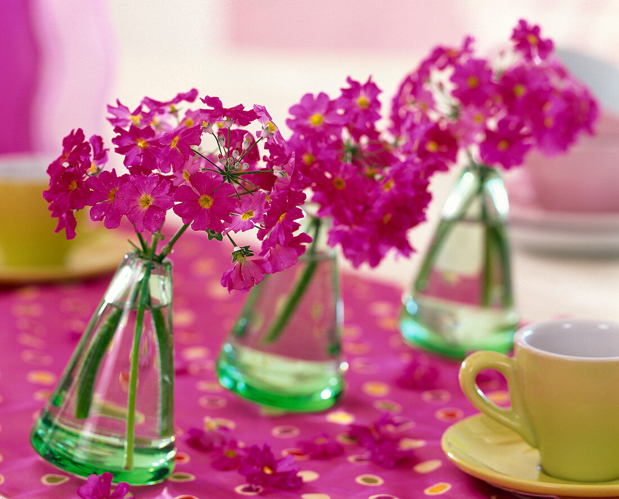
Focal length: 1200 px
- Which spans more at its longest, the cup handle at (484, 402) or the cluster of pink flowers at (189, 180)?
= cluster of pink flowers
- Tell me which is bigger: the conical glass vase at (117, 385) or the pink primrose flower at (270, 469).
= conical glass vase
